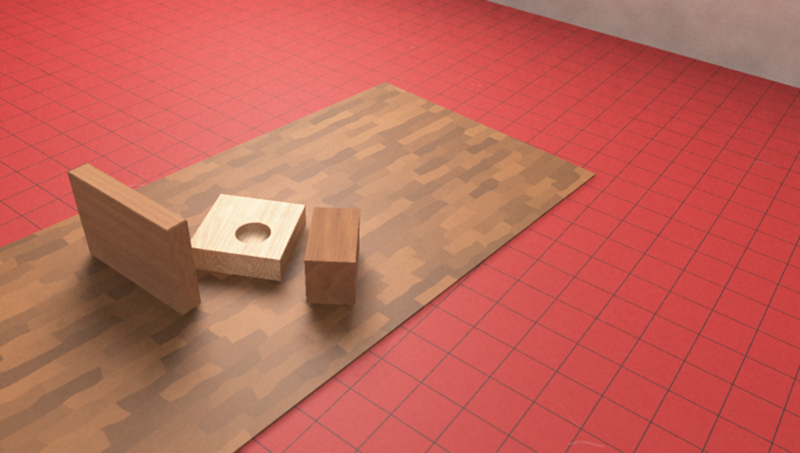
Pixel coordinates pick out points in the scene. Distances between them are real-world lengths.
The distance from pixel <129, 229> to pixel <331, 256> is 12.5 cm.
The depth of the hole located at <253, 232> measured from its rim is 0.7 cm.
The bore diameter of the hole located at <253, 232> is 2.5 cm.
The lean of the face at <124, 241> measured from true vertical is 0°.
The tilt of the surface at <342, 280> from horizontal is 90°.
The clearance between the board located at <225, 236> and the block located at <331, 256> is 1.4 cm.
